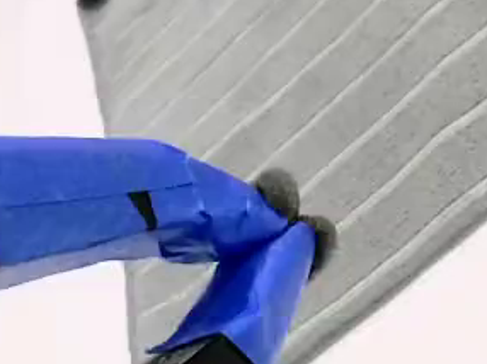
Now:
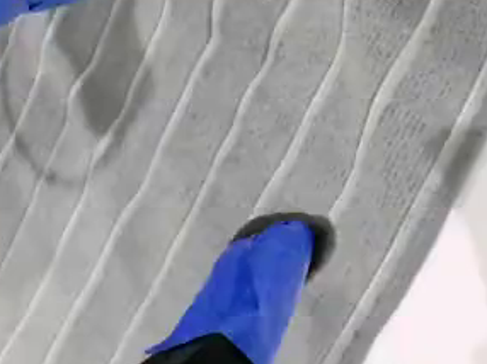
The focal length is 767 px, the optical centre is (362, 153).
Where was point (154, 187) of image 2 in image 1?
[352, 33]
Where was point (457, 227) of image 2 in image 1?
out of view
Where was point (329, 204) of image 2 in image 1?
out of view
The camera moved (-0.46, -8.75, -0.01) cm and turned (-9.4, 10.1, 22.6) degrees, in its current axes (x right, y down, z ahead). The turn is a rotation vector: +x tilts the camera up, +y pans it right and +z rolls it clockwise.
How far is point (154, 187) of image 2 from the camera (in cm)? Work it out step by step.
Same point in image 1: (352, 33)
Lens distortion: small
Without the rotation = (352, 33) rotated by (9.4, -10.1, -22.6) degrees = (141, -60)
Parallax in y = -60 - 187 = -247 px
Pixels from centre = -60 - 153 = -213 px
Depth = (focal length × move down - pixels from centre × move ahead) / parallax = (767 × (-8.75) - (-213) × (-0.01)) / (-247) = (-6711.25 - 2.13) / (-247) = -6713.38 / (-247) = 27.2 cm
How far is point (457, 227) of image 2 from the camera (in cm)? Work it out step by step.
Same point in image 1: out of view, so can't triangulate
Estimated depth ≈ 21.2 cm
